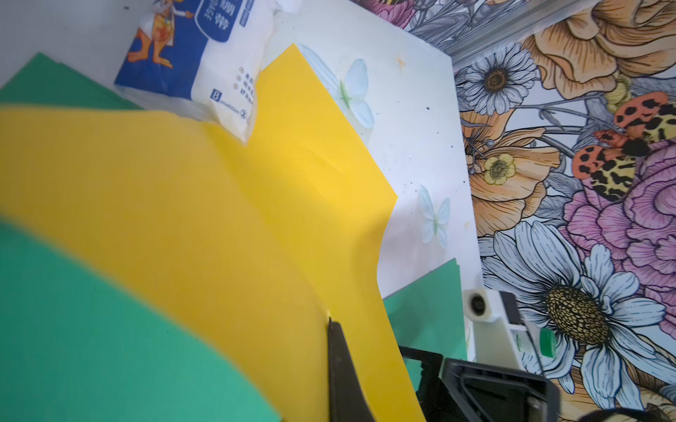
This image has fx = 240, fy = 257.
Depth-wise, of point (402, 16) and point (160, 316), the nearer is point (160, 316).
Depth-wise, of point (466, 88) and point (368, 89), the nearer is point (368, 89).
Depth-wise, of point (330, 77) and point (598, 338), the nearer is point (330, 77).
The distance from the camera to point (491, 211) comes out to 0.524 meters.
